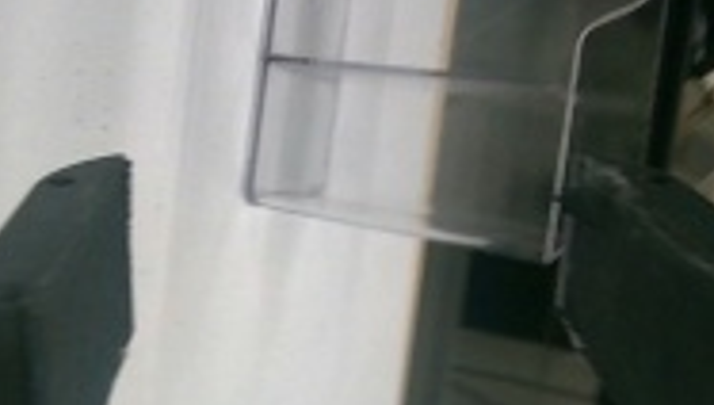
From the camera's viewpoint, the farther of point (43, 36) and point (341, 399) is point (341, 399).
Measured point to point, point (364, 353) and point (43, 36) are two hundred thirty-six millimetres apart.
Along the camera's viewing axis, point (24, 108) is one hundred forty-nine millimetres out.
Point (643, 288) has a depth from the camera of eighty-seven millimetres.
The distance of point (341, 399) from point (593, 227) is about two hundred fifty-seven millimetres.
Measured from the camera, point (593, 227) is ninety-seven millimetres away.
Point (364, 353) sits three hundred fifty-eight millimetres from the camera.
From the lens, point (391, 357) is about three hundred ninety-four millimetres away.
